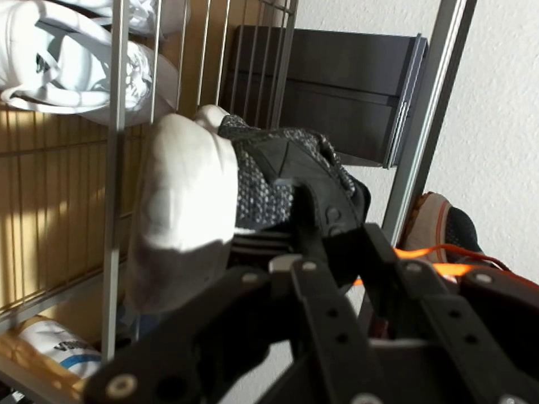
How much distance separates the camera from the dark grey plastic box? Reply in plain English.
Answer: Looks like 0.712 metres.
